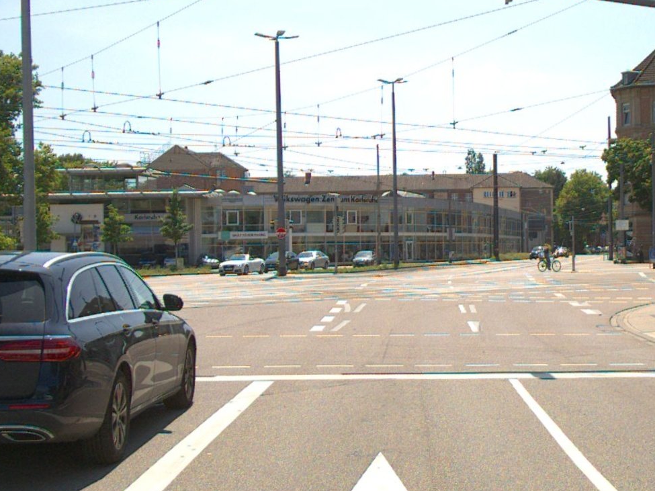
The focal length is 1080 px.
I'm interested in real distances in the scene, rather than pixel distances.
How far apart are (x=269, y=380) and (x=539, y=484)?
21.8 ft

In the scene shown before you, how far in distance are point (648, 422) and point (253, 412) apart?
377 centimetres

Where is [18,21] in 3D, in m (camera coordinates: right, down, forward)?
(-6.38, -4.44, 23.38)

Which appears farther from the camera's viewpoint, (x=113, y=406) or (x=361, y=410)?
(x=361, y=410)

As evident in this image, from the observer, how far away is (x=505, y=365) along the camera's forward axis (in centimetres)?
1510

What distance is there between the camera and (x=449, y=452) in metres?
8.57

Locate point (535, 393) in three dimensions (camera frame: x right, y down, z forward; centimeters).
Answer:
(231, 158, 1193)

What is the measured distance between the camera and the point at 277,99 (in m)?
65.5

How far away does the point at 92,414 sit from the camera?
7.44 metres

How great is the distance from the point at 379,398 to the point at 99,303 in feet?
14.3

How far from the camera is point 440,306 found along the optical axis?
30.0m

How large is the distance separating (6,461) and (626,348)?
39.6 feet

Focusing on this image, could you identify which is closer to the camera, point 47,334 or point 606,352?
point 47,334

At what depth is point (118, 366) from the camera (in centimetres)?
766

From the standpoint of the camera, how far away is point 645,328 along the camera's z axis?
22.2 metres

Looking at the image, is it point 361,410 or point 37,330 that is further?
point 361,410

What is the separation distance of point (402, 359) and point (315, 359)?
130 cm

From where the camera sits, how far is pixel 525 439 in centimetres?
901

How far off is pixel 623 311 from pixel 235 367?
15943 millimetres

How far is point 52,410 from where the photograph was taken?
7103 millimetres

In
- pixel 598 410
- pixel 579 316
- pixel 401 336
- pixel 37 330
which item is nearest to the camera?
pixel 37 330

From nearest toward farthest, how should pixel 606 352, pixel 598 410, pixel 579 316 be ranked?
1. pixel 598 410
2. pixel 606 352
3. pixel 579 316

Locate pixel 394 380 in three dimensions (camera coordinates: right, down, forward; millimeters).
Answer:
(836, 1590, 13404)
